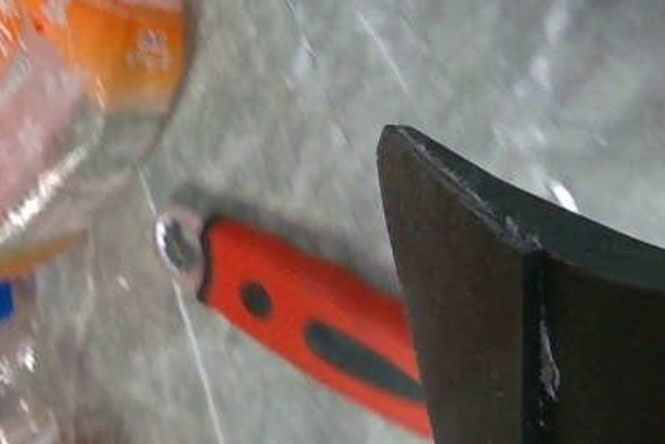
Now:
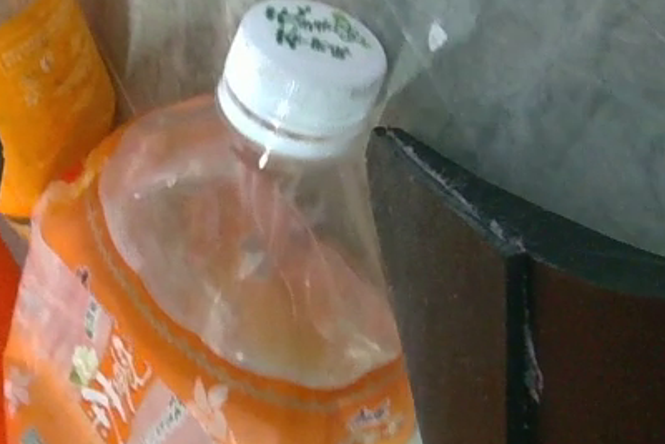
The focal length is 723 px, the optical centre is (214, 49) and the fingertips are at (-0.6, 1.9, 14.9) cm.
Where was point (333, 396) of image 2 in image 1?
[134, 10]
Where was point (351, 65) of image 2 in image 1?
out of view
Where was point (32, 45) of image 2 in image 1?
out of view
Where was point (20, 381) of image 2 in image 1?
out of view
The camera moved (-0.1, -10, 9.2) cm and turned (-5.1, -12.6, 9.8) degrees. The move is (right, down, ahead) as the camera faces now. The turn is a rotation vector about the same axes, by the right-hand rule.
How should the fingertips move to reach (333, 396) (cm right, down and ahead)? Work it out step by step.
In image 1: (134, 10)
Lens distortion: small
Corrected for the turn = (134, 10) rotated by (5.1, 12.6, -9.8) degrees = (282, -54)
Shift in y = -54 − 396 = -450 px
Pixels from centre = -54 − 49 = -103 px
Depth = (focal length × move down − pixels from centre × move ahead) / shift = (723 × (-10) − (-103) × 9.2) / (-450) = (-7230 − (-947.6)) / (-450) = -6282.4 / (-450) = 14.0 cm
Right of the camera = (x − centre x) × depth / focal length = (333 − 214) × 14.0 / 723 = 2.3 cm
Down from the camera = (y − centre y) × depth / focal length = (396 − 49) × 14.0 / 723 = 6.7 cm
Offset = (right, down, depth) − fingertips = (2.3, 6.7, 14.0) − (-0.6, 1.9, 14.9) = (2.9, 4.8, -0.9) cm
Between the fingers? no
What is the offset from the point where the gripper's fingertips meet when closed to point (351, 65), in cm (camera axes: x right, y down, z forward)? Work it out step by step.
In image 1: out of view, so can't triangulate
Estimated depth ≈ 13.7 cm
Right of the camera = (x − centre x) × depth / focal length = (351 − 214) × 13.7 / 723 = 2.6 cm
Down from the camera = (y − centre y) × depth / focal length = (65 − 49) × 13.7 / 723 = 0.3 cm
Offset = (right, down, depth) − fingertips = (2.6, 0.3, 13.7) − (-0.6, 1.9, 14.9) = (3.2, -1.6, -1.2) cm
Between the fingers? no
